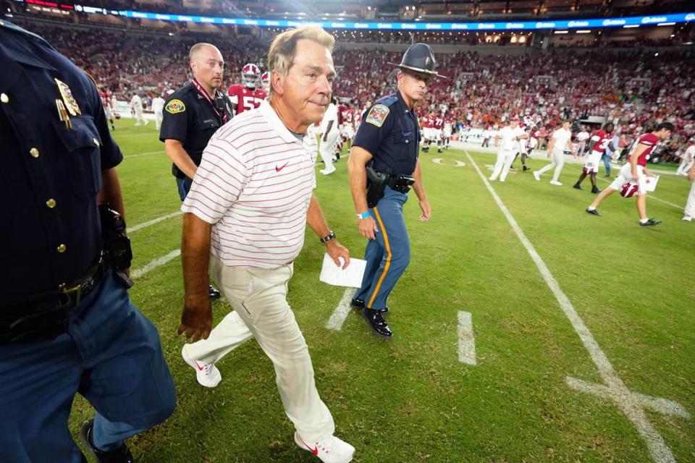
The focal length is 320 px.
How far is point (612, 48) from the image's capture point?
33312mm

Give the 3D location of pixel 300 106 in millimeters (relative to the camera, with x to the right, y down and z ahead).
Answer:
(-235, -629, 1624)

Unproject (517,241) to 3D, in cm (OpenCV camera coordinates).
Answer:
(310, 18, 590)

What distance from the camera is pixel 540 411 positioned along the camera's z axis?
8.10ft

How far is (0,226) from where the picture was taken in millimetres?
998

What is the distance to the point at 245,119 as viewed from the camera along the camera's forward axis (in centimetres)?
156

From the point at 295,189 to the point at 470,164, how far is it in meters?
13.7

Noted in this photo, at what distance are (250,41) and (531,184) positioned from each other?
4846 centimetres

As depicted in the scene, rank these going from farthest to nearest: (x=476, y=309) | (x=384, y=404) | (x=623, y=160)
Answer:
(x=623, y=160) > (x=476, y=309) > (x=384, y=404)

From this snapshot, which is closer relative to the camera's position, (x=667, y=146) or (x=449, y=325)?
(x=449, y=325)

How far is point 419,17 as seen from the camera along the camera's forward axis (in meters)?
40.0

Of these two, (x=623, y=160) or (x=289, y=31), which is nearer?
(x=289, y=31)

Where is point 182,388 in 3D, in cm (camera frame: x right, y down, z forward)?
(-124, 118, 243)

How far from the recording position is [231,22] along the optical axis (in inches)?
1665

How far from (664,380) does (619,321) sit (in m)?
0.91

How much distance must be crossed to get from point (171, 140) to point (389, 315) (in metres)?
2.80

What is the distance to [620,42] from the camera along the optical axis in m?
33.4

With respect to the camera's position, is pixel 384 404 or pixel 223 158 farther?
pixel 384 404

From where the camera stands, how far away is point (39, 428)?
3.78 feet

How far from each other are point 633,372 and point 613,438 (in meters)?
0.95

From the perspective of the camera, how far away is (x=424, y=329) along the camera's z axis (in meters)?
3.29

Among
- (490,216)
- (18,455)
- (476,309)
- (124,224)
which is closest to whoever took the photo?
(18,455)

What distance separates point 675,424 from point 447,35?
160ft
